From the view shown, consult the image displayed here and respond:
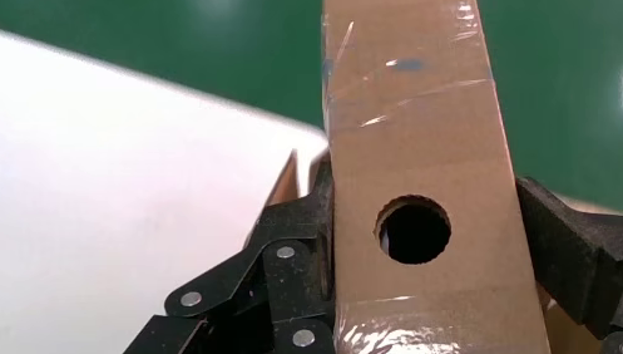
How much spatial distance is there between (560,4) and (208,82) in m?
0.516

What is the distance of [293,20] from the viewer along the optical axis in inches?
29.57

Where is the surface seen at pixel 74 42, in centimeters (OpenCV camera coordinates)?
(-29.4, -17.0, 73.4)

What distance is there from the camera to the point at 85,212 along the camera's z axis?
628 mm

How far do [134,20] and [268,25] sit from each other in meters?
0.172

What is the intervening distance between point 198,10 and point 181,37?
0.048m

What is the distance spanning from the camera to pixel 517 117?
677 millimetres

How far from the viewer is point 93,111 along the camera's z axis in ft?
2.256

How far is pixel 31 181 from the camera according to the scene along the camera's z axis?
647mm

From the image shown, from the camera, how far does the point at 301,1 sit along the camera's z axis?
767mm

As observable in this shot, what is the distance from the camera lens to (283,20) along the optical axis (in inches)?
29.58

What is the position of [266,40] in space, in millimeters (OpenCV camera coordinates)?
(-57, -180, 737)

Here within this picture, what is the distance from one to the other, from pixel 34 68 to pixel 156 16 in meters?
0.158

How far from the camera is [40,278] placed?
23.50 inches

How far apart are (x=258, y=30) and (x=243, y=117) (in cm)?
13.7

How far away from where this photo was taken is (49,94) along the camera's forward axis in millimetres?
699

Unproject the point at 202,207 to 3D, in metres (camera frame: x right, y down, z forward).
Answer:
(-0.118, 0.034, 0.629)

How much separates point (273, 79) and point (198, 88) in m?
0.092
